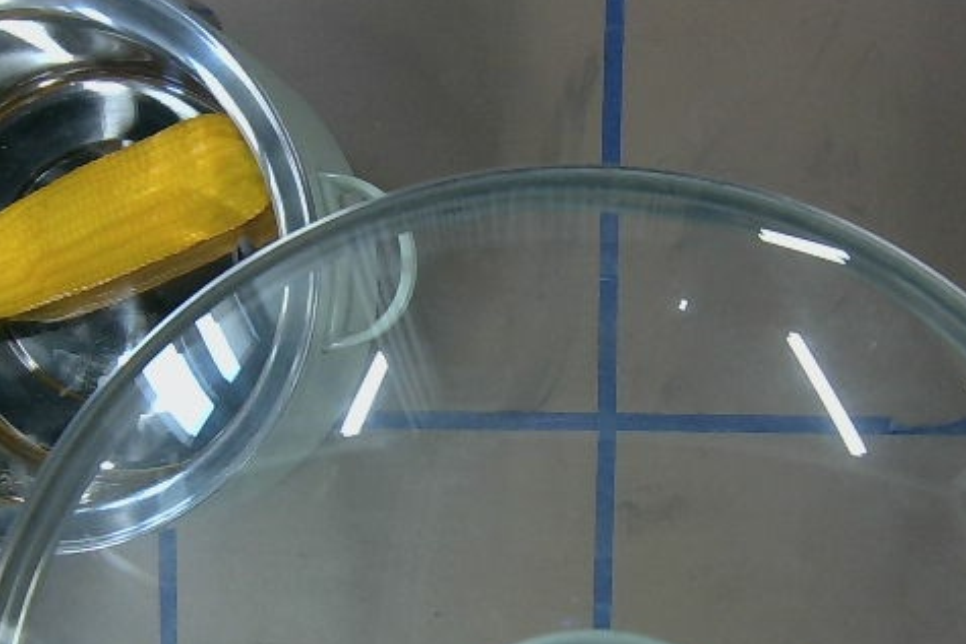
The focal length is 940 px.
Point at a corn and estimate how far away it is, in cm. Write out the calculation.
Pixel: (145, 214)
Opposite edges: (54, 182), (105, 303)
Span in the image = sqrt((105 - 54)**2 + (303 - 182)**2) = 131 px
True span ~ 5.9 cm
Distance from the camera = focal length * true span / span in the image = 940 * 5.9 / 131 = 42.3 cm
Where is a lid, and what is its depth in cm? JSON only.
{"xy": [674, 411], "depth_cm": 48.3}
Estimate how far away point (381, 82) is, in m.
0.493
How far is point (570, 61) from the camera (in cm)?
49.0
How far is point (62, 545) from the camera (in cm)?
20.0
